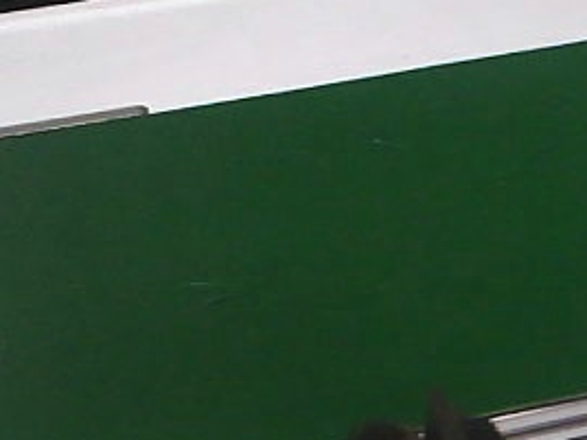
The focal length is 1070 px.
the surface at column 77, row 427 ↔ the surface at column 296, row 427 distance:
6.2 cm
more distant: the surface at column 77, row 427 or the surface at column 421, row 16:
the surface at column 421, row 16
camera distance difference the surface at column 136, row 128 vs the surface at column 461, row 322:
7.1 cm
distance camera to the surface at column 14, row 353:
33.5 cm
the surface at column 257, row 351 camera depth:
32.5 cm
the surface at column 296, row 427 distance from lens:
30.5 cm
